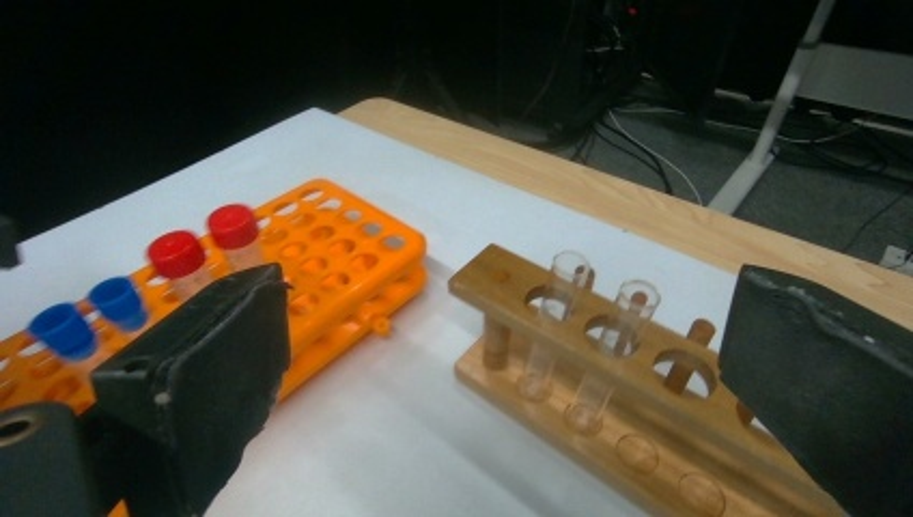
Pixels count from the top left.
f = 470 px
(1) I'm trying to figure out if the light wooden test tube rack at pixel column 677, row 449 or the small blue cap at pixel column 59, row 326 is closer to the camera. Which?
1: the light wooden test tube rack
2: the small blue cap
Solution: 2
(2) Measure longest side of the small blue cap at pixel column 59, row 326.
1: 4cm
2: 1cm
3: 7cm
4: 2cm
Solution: 4
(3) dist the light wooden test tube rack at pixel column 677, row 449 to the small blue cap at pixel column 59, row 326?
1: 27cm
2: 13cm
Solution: 1
